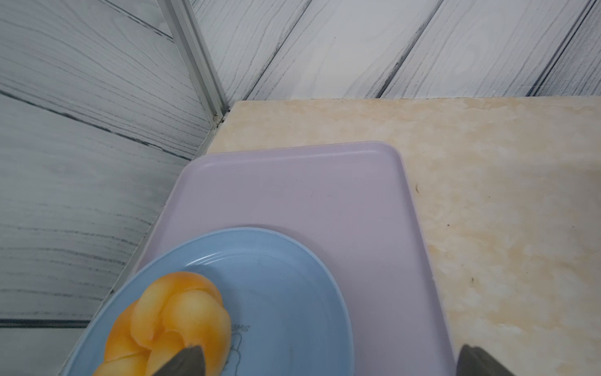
Relative to the camera, the surface at x=459, y=64 sits at a depth of 36.1 cm.
distance from the surface at x=500, y=183 to the surface at x=4, y=276 is roughly 47.6 cm
Judging by eye, the surface at x=223, y=115 is 47.2 cm from the camera.
The range from the camera to the surface at x=6, y=281 is 25.2 cm.
The estimated depth of the surface at x=77, y=155 from the camera is 31.2 cm.
Of the surface at x=439, y=341 and the surface at x=500, y=183, the camera is closer to the surface at x=439, y=341.
In camera coordinates, the surface at x=4, y=276 has a depth of 25.1 cm.
